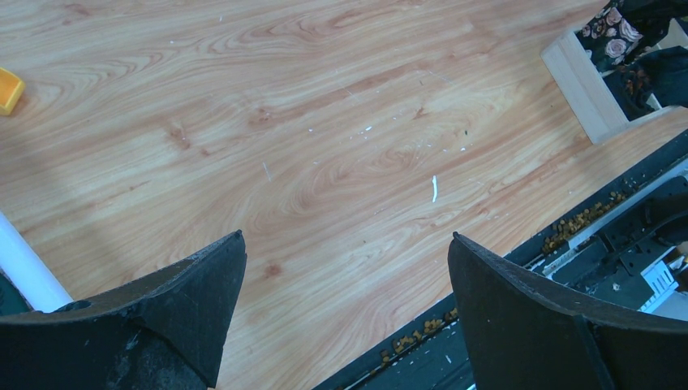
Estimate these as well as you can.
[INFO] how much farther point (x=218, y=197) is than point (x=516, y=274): 0.26 m
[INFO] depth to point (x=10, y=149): 0.32 m
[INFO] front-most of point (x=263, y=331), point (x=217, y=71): point (x=263, y=331)
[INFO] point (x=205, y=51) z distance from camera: 0.40 m
